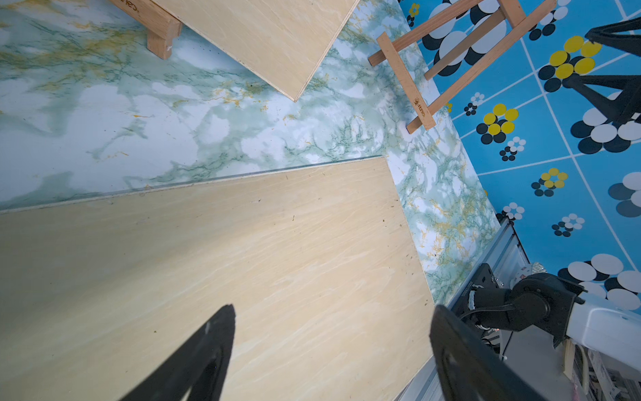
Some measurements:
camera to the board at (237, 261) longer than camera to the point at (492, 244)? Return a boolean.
false
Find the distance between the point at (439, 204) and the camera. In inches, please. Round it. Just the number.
19
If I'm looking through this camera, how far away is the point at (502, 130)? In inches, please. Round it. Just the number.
22
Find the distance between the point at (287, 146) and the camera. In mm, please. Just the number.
318
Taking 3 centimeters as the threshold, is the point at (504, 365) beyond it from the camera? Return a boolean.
true
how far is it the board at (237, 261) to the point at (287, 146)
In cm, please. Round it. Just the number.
15
